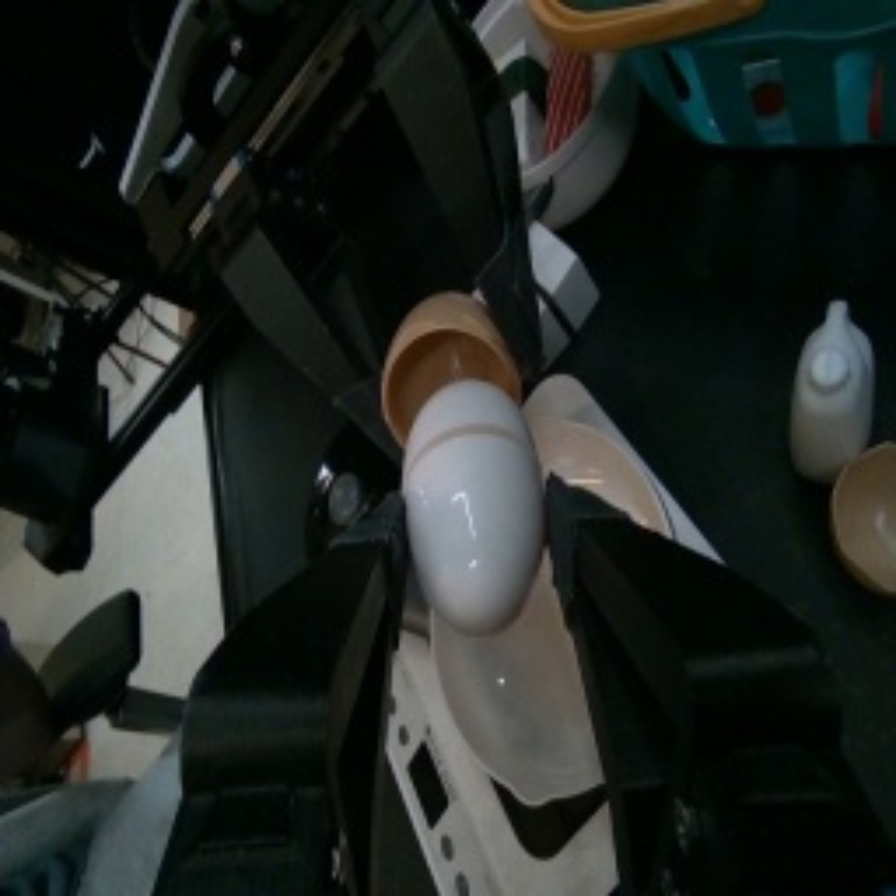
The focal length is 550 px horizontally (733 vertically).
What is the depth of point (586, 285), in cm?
29.5
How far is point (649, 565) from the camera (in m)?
0.095
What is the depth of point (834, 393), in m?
0.183
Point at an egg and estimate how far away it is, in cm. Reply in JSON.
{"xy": [470, 474], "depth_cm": 13.0}
